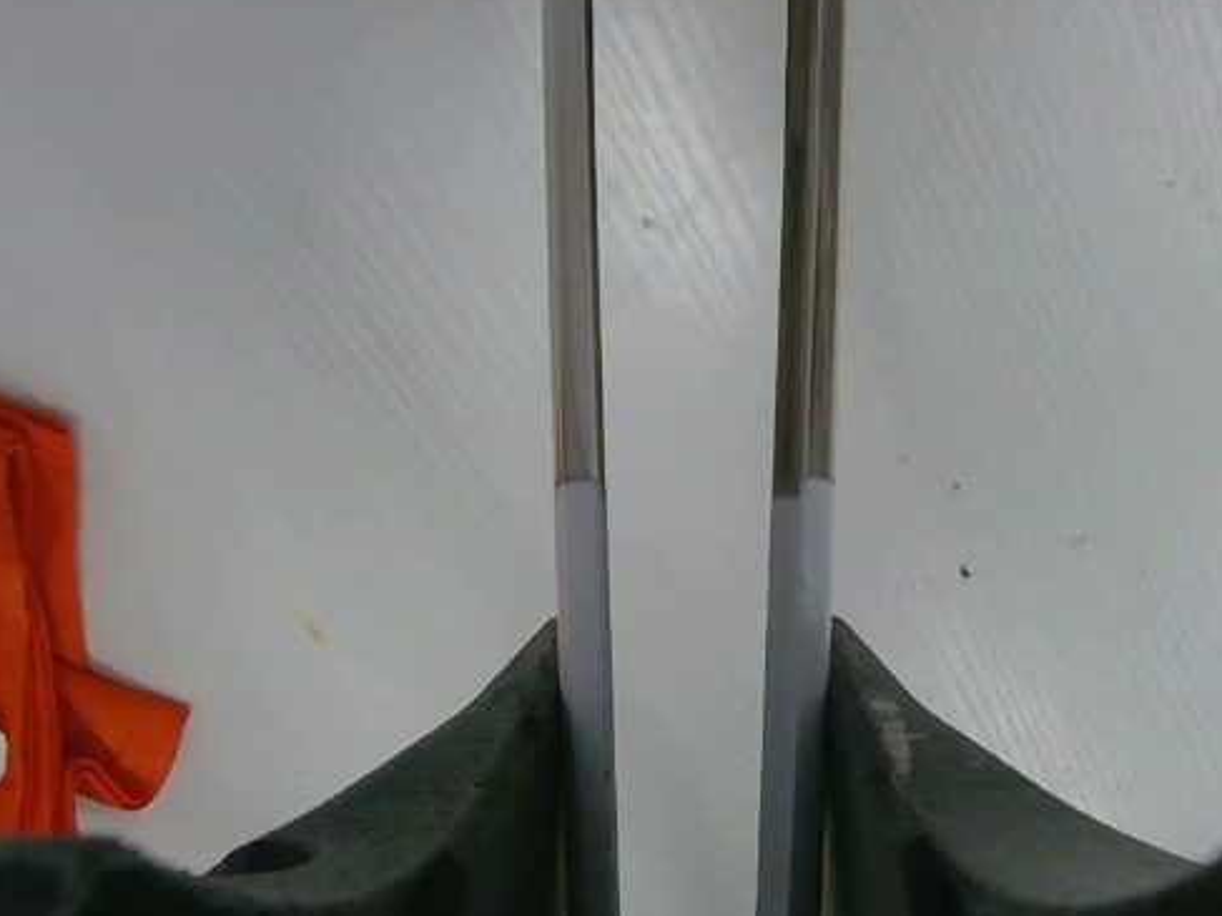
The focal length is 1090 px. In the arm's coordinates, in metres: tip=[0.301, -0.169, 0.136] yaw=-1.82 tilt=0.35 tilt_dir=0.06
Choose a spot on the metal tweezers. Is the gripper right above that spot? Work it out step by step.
Metal tweezers: at (809, 540)
Spot straight below the gripper: (758, 295)
Offset right in the image: about 0.013 m
Offset up in the image: about 0.032 m (measured in the arm's xy plane; from this camera angle, the point appears below the landing spot)
Image right, in the arm's axes = (cos(yaw), sin(yaw)) = (cos(-1.82), sin(-1.82)) = (-0.247, -0.969)
Image up, in the arm's axes = (-sin(yaw), cos(yaw)) = (0.969, -0.247)
Move = offset right * image right + offset up * image up = 0.013 * (-0.247, -0.969) + 0.032 * (0.969, -0.247) = (0.028, -0.021) m
Target = tip + move = (0.301, -0.169) + (0.028, -0.021) = (0.329, -0.190) m
Length of the move = sqrt(0.028^2 + (-0.021)^2) = 0.035 m
Lined up (within 0.02 m)? 0.035 >= 0.02, so no
